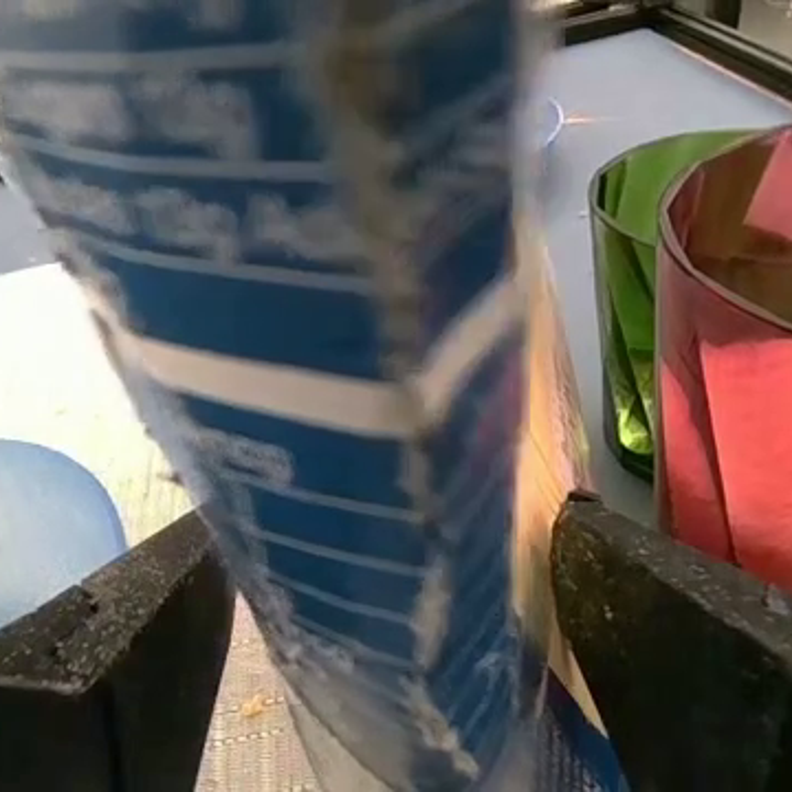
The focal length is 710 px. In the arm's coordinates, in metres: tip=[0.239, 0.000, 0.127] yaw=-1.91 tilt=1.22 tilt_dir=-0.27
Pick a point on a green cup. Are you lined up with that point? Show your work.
Green cup: pixel (634, 179)
Where the gripper would land if it went straight down: below the picture
Offset right in the picture ≈ 0.093 m
Offset up in the picture ≈ 0.165 m
Picture right, in the arm's axes = (cos(yaw), sin(yaw)) = (cos(-1.91), sin(-1.91)) = (-0.333, -0.943)
Picture up, in the arm's axes = (-sin(yaw), cos(yaw)) = (0.943, -0.333)
Move = offset right · picture right + offset up · picture up = 0.093 · (-0.333, -0.943) + 0.165 · (0.943, -0.333) = (0.125, -0.143) m
Target = tip + move = (0.239, 0.000) + (0.125, -0.143) = (0.364, -0.143) m
Length of the move = √(0.125² + (-0.143)²) = 0.190 m
Lined up (within 0.02 m)? 0.190 ≥ 0.02, so no
